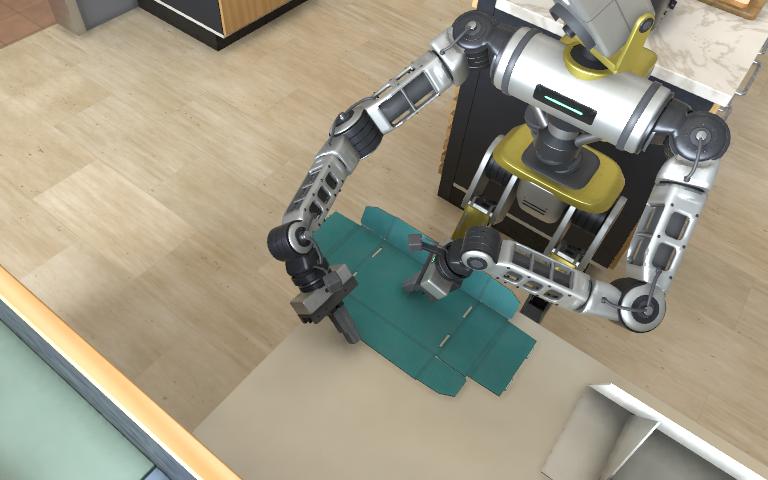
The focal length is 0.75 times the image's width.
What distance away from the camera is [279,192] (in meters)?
2.368

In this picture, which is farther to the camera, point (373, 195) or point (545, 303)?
point (373, 195)

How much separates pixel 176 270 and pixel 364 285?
3.881ft

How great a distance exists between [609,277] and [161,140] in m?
1.928

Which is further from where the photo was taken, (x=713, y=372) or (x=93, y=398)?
(x=713, y=372)

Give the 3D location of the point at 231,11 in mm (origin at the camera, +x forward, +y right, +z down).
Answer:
(2757, -723, -1083)

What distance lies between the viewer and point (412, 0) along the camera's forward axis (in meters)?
3.370

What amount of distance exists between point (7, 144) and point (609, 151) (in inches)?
92.69

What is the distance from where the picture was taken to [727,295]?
220.7cm

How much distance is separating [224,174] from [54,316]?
1.756 metres

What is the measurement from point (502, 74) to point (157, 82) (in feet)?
7.056

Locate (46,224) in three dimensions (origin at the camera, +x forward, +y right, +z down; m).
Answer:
(2.183, -1.267, -0.058)

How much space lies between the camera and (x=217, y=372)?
6.125 feet

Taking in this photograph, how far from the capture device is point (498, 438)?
0.982m

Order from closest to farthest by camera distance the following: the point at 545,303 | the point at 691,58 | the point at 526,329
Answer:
the point at 526,329
the point at 545,303
the point at 691,58

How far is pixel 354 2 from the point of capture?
3.311m

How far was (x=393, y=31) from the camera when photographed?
3156 millimetres

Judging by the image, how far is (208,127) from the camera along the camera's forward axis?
8.456 feet

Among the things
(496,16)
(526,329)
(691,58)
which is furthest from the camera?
(496,16)

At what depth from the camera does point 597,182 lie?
51.45 inches

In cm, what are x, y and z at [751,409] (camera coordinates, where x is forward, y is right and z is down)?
(192.2, 121.4, 56.0)

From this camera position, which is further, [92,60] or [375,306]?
[92,60]

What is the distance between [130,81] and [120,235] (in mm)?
941
